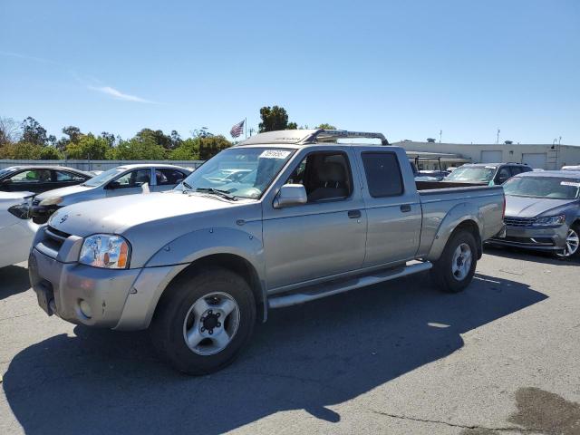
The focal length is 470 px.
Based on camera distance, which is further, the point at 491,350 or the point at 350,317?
the point at 350,317

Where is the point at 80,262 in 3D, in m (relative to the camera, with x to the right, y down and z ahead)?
(-1.57, 0.34, 3.56)

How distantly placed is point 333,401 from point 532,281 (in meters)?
4.99

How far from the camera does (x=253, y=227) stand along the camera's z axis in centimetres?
411

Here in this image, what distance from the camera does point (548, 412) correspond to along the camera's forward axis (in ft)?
11.2

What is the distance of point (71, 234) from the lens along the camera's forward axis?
3785 mm

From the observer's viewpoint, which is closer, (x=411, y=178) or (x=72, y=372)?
(x=72, y=372)

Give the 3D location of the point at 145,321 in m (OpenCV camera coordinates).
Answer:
(-1.09, 0.78, 3.58)

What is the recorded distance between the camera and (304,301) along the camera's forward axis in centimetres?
440

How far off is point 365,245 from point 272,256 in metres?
1.27

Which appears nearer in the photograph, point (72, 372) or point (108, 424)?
point (108, 424)

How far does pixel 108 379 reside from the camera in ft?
12.4

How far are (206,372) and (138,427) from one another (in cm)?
79

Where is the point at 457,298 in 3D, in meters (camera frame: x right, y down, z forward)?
(2.17, 1.05, 6.15)

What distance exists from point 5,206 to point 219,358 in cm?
410

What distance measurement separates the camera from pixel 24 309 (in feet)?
17.8

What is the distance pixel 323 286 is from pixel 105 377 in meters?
2.15

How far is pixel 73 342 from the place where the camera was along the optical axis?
4469 mm

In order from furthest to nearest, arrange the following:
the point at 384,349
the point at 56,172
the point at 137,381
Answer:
the point at 56,172 > the point at 384,349 > the point at 137,381

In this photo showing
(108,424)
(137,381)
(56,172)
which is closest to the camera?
(108,424)

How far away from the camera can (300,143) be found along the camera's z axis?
490cm

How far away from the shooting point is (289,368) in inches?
159

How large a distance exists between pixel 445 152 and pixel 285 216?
241ft
